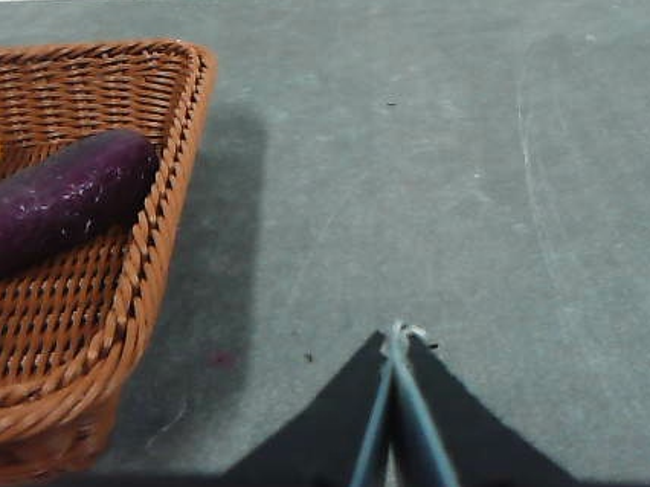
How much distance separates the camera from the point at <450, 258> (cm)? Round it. About 34cm.
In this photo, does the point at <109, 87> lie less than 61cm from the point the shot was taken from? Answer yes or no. yes
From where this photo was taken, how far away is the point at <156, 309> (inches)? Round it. 9in or so.
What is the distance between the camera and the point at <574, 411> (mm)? I'd estimate 261mm.
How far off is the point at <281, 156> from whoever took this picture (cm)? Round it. Somewhere near 43cm.
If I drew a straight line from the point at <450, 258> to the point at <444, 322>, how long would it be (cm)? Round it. ~5cm
